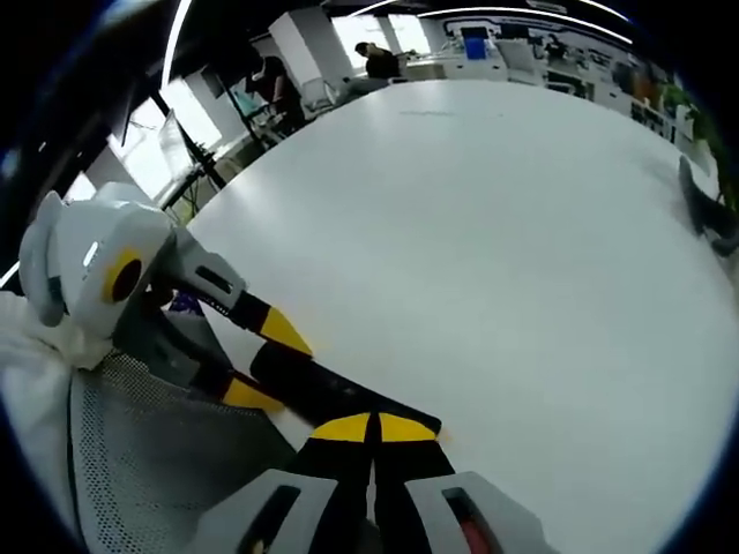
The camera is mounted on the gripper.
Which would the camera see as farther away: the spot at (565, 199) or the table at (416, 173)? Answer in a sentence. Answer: In terms of distance to the camera, between the spot at (565, 199) and the table at (416, 173) the larger belongs to the table at (416, 173).
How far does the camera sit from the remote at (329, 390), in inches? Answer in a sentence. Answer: The z-distance from the camera to the remote at (329, 390) is 6.1 in.
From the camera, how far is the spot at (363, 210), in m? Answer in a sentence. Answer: Seen from the camera, the spot at (363, 210) lies at a depth of 0.266 m.
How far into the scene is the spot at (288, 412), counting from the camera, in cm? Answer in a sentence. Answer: The depth of the spot at (288, 412) is 16.0 cm.
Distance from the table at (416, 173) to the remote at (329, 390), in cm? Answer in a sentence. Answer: The distance separating the remote at (329, 390) and the table at (416, 173) is roughly 26.6 cm.
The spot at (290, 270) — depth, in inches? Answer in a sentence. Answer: From where the picture was taken, the spot at (290, 270) is about 9.8 in away.
